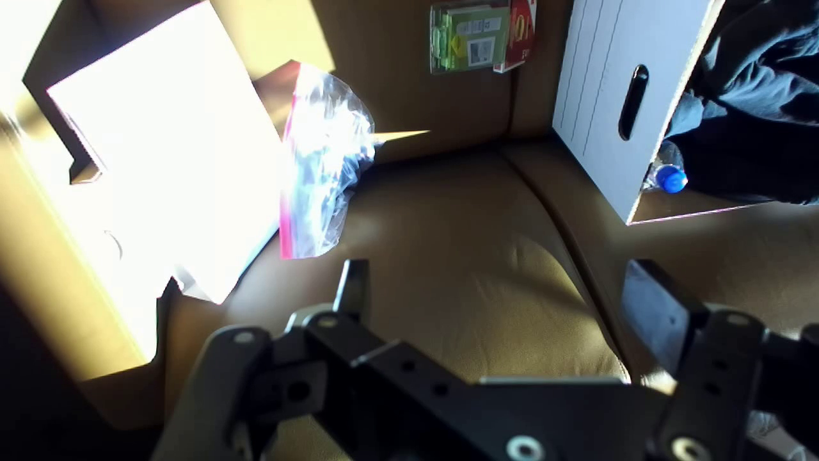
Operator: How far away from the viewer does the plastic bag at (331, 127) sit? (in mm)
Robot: 676 millimeters
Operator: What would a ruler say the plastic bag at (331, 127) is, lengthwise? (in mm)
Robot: 248 millimeters
